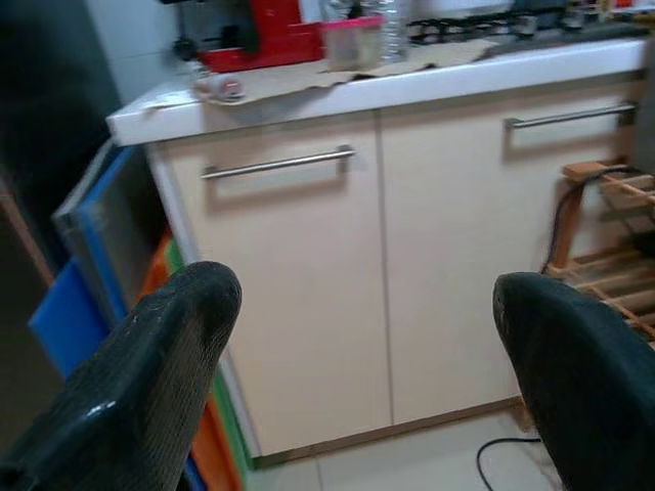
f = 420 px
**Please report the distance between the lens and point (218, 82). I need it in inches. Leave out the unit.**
19.3

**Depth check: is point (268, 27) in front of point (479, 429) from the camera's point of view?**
yes

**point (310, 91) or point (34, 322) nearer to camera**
point (34, 322)

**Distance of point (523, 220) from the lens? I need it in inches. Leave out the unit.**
26.8

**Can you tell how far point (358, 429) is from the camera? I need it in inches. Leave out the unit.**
33.8

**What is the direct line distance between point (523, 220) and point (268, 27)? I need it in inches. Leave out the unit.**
23.2

